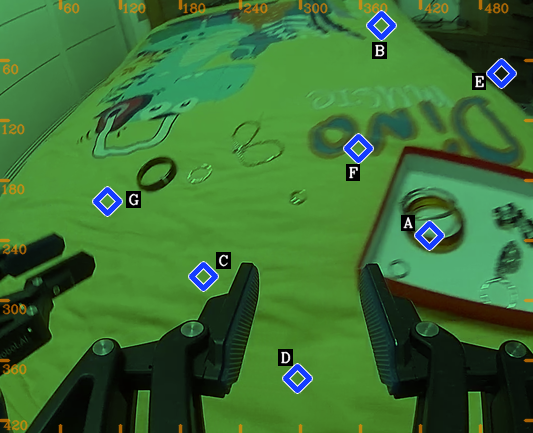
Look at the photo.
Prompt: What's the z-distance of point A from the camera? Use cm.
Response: 30 cm

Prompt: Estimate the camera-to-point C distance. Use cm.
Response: 33 cm

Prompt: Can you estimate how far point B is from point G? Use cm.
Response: 115 cm

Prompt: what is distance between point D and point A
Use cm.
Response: 21 cm

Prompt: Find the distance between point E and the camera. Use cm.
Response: 122 cm

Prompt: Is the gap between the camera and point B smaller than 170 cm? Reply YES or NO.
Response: YES

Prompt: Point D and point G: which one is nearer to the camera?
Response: point D

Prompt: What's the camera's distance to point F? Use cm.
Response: 43 cm

